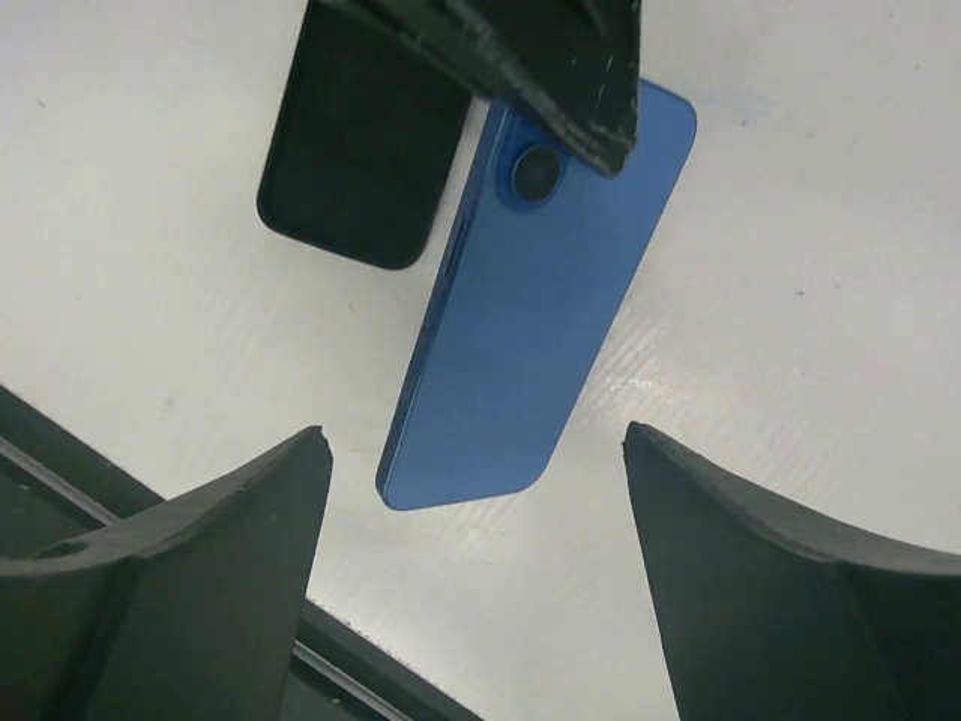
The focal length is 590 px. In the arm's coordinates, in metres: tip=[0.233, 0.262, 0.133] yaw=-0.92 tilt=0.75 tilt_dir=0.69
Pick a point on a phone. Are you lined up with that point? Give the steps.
Phone: at (533, 323)
Spot straight below the gripper: (482, 410)
Gap right in the image: about 0.016 m
Gap up in the image: about 0.027 m
Image right, in the arm's axes = (cos(yaw), sin(yaw)) = (cos(-0.92), sin(-0.92)) = (0.606, -0.796)
Image up, in the arm's axes = (-sin(yaw), cos(yaw)) = (0.796, 0.606)
Move = gap right * image right + gap up * image up = 0.016 * (0.606, -0.796) + 0.027 * (0.796, 0.606) = (0.031, 0.004) m
Goal = tip + move = (0.233, 0.262) + (0.031, 0.004) = (0.264, 0.266) m
Distance to move = sqrt(0.031^2 + 0.004^2) = 0.031 m
Lined up (within 0.02 m)? 0.031 >= 0.02, so no
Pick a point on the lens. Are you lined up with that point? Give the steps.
Lens: at (536, 176)
Spot straight below the gripper: (482, 410)
Gap right in the image: about 0.016 m
Gap up in the image: about 0.067 m
Image right, in the arm's axes = (cos(yaw), sin(yaw)) = (cos(-0.92), sin(-0.92)) = (0.606, -0.796)
Image up, in the arm's axes = (-sin(yaw), cos(yaw)) = (0.796, 0.606)
Move = gap right * image right + gap up * image up = 0.016 * (0.606, -0.796) + 0.067 * (0.796, 0.606) = (0.063, 0.028) m
Goal = tip + move = (0.233, 0.262) + (0.063, 0.028) = (0.296, 0.290) m
Distance to move = sqrt(0.063^2 + 0.028^2) = 0.069 m
Lined up (within 0.02 m)? 0.069 >= 0.02, so no
